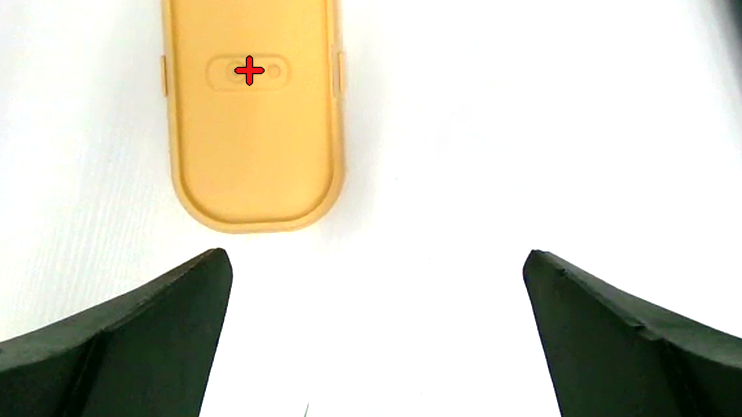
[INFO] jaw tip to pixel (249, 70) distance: 189mm
